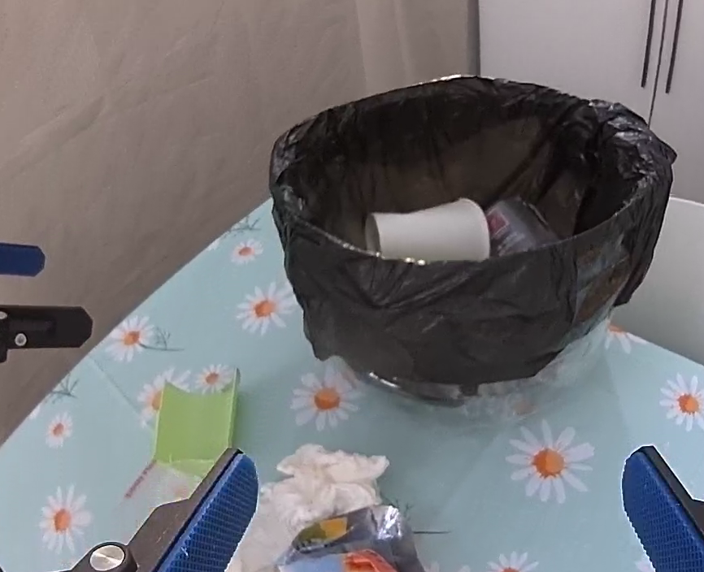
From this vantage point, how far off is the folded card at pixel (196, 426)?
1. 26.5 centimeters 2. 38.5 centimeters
2
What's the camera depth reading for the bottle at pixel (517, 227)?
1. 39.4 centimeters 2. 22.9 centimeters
1
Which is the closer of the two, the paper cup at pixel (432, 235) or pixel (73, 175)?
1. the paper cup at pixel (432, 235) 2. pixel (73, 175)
1
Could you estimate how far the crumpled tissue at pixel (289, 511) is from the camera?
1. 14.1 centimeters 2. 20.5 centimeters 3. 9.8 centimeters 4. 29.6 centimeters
4
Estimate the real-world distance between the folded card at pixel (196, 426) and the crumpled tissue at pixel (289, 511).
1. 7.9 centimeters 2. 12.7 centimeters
2
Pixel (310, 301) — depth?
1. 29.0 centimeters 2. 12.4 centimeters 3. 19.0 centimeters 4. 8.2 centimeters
1
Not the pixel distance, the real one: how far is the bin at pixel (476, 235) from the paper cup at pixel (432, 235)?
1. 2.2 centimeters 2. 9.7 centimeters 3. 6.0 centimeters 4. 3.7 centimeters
4
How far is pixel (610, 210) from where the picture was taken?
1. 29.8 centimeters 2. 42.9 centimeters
1
